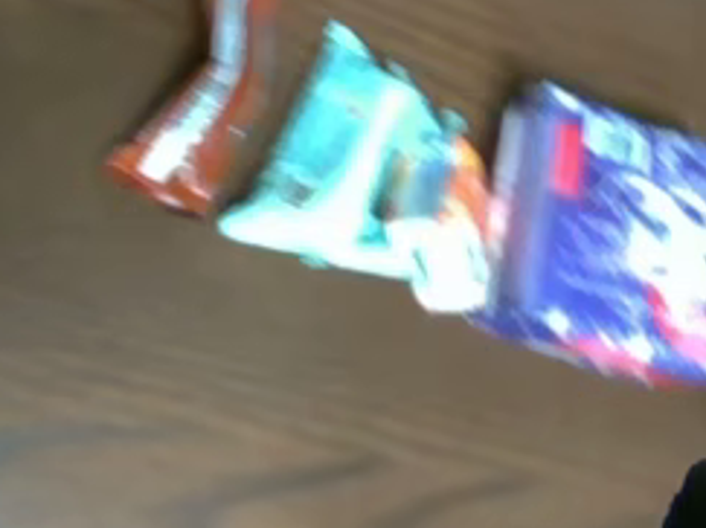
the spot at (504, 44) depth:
53.3 centimeters
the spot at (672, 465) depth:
55.0 centimeters
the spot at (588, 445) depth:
52.7 centimeters
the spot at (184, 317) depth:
43.3 centimeters
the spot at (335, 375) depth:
46.5 centimeters
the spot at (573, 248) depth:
46.4 centimeters
